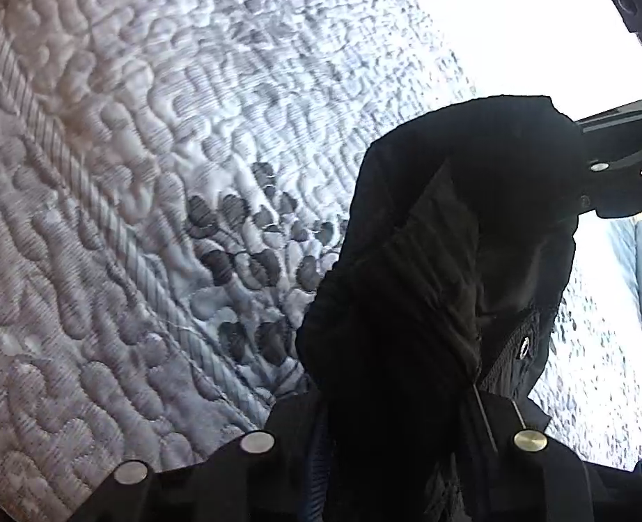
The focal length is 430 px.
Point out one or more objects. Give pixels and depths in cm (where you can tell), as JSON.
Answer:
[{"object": "quilted mattress", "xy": [80, 139], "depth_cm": 20.7}, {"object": "black pants", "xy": [449, 265]}]

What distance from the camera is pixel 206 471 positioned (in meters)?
0.074

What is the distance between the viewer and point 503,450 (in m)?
0.075

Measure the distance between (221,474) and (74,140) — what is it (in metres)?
0.208

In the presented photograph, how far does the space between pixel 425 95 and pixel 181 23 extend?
0.319 meters

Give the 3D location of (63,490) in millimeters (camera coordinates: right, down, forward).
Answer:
(-127, 107, 155)

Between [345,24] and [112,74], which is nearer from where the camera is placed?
[112,74]

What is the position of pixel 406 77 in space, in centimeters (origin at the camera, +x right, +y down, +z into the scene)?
(9.7, -21.7, 46.7)

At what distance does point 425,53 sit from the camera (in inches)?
20.64

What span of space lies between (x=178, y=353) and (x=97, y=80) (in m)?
0.166

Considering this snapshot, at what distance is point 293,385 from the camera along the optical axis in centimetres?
25.6

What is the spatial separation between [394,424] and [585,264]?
842 mm

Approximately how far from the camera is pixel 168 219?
0.231 meters

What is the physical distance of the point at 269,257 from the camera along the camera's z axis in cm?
26.9

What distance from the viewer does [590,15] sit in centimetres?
142.1

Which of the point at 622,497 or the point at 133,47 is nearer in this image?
the point at 622,497

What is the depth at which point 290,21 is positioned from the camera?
1.143 feet

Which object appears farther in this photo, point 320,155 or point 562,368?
point 562,368
